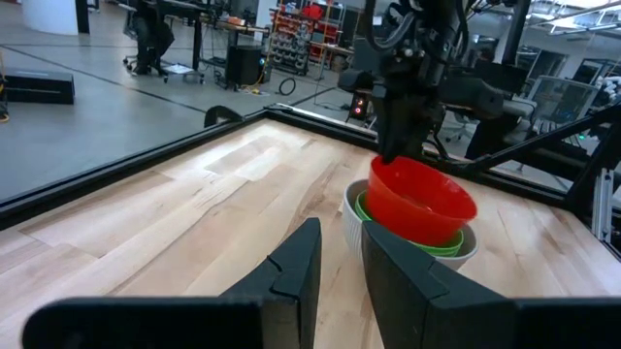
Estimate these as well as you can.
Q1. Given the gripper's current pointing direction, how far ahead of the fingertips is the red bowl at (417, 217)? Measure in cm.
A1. 16.4cm

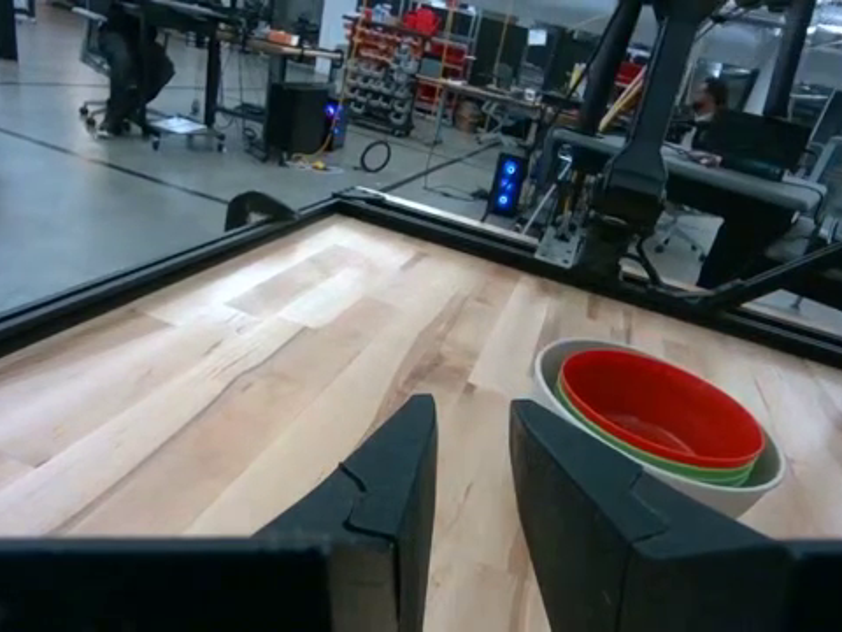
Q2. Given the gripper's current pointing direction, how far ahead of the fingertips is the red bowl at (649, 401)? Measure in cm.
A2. 25.0cm

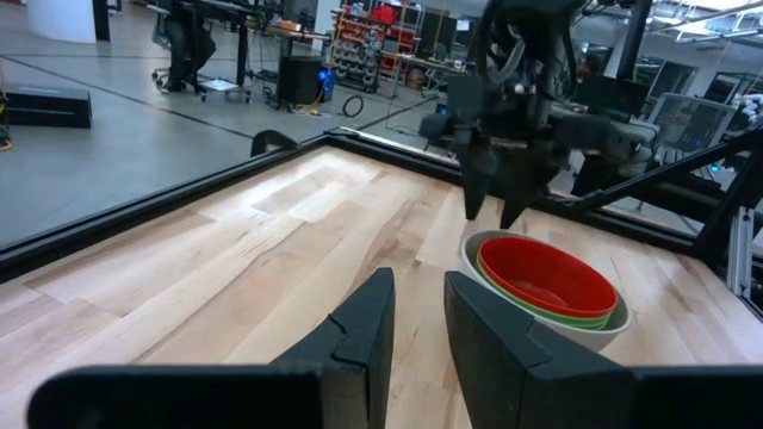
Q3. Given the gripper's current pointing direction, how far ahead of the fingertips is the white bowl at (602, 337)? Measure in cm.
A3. 12.9cm

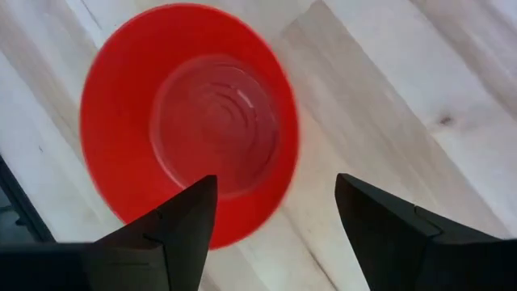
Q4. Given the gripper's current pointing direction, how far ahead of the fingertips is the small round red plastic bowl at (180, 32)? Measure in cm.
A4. 5.2cm

